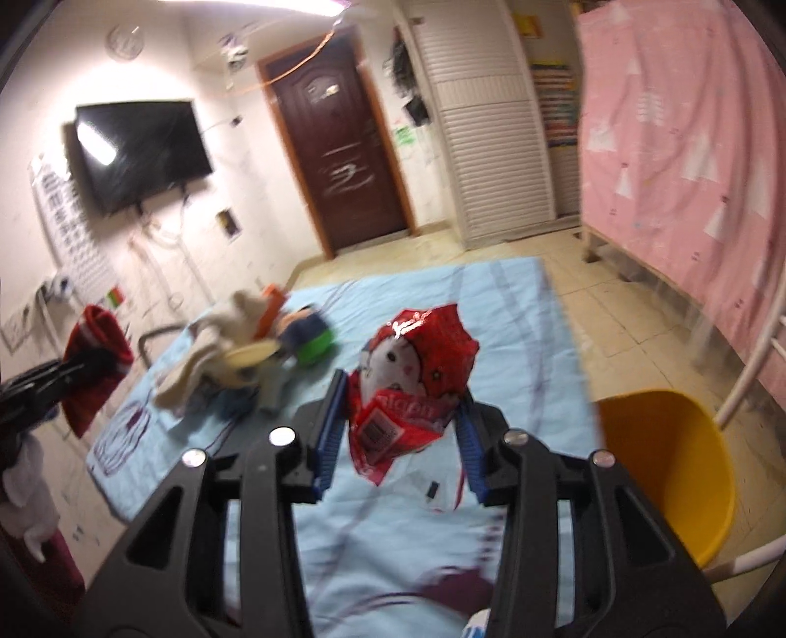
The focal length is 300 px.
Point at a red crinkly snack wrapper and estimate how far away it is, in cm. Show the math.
Pixel: (407, 384)
Edges: (359, 366), (453, 413)
Size in pixels = √((453 − 359)² + (413 − 366)²) = 105 px
True size ≈ 3.6 cm
Depth = focal length × true size / size in pixels = 300 × 3.6 / 105 = 10.3 cm
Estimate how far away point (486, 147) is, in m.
1.79
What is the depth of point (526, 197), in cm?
197.3
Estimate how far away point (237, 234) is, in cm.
185.5
